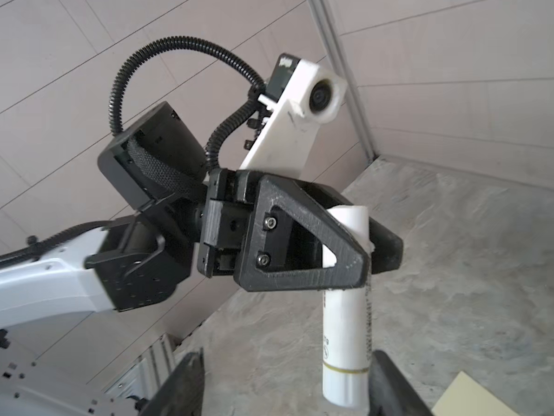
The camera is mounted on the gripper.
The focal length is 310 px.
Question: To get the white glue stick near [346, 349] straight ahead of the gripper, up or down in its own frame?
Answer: Shift down.

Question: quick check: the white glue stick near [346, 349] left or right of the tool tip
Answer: My answer: right.

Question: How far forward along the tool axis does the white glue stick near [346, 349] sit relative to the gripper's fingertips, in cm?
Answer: 4.5 cm ahead.

